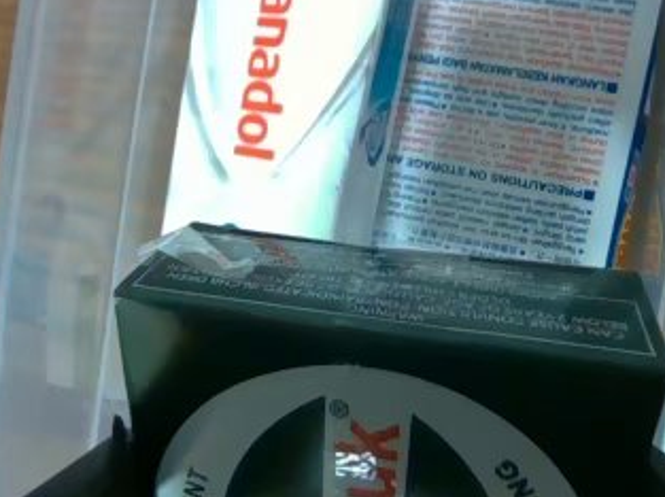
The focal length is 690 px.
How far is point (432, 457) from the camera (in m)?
0.079
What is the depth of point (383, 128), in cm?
16.6
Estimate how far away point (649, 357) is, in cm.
7.4
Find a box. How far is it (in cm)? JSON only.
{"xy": [398, 398], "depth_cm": 7.8}
